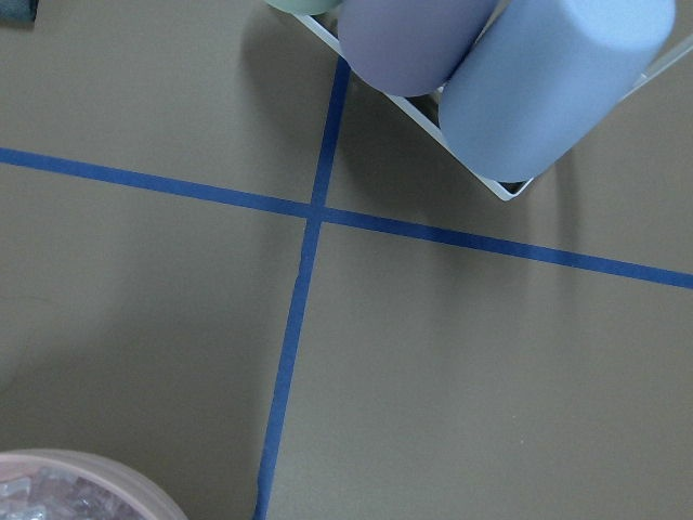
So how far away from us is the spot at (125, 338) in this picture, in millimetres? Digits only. 329
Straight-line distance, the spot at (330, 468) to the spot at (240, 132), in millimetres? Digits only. 234
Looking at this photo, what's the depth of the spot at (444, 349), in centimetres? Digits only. 34.0
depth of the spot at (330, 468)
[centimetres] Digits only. 32.9
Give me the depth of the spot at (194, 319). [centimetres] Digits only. 33.3
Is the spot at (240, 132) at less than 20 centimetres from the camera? Nope.
